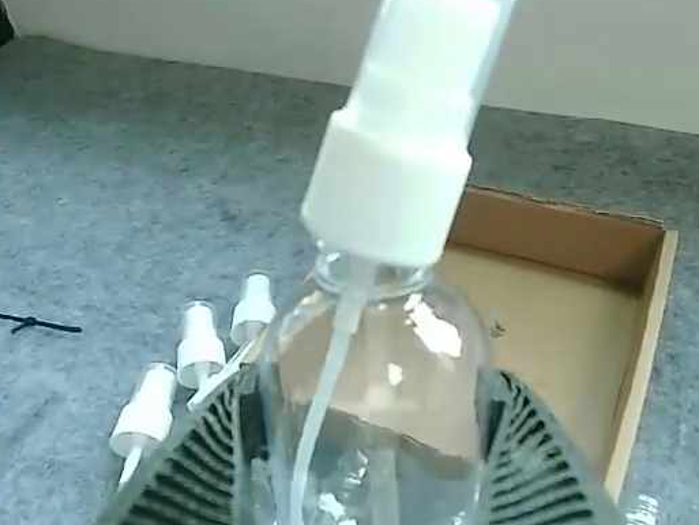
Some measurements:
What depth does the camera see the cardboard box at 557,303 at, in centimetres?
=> About 31.3 centimetres.
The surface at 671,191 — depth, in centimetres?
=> About 37.1 centimetres.
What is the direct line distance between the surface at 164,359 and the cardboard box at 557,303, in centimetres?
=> About 20.4 centimetres.
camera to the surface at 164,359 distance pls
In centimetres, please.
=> About 32.1 centimetres.
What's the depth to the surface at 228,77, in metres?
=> About 0.566 metres.
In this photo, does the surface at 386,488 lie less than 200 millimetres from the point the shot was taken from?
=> Yes.
